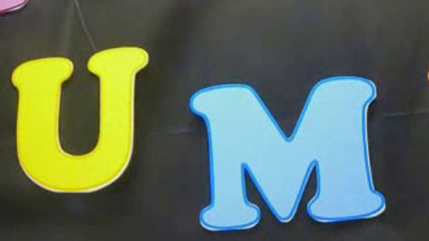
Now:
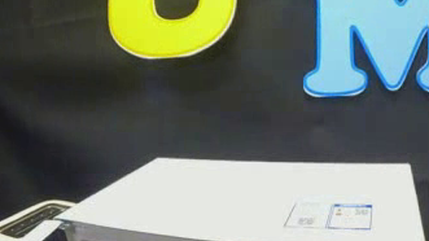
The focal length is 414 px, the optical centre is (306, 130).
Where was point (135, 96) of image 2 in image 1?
[46, 222]
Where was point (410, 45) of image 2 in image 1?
[299, 179]
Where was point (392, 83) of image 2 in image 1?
[283, 215]
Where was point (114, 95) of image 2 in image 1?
[27, 219]
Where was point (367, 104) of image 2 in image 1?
[261, 235]
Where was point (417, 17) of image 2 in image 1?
[305, 152]
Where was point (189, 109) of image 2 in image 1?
[95, 238]
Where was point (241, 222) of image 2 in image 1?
out of view
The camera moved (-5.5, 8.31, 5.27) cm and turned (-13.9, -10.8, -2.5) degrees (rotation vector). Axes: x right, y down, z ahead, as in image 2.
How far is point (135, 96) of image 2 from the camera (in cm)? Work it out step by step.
In image 1: (46, 222)
Lens distortion: too large to triangulate
Estimated depth: about 76.2 cm
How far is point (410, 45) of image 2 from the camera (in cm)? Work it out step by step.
In image 1: (299, 179)
Lens distortion: too large to triangulate
Estimated depth: about 68.7 cm
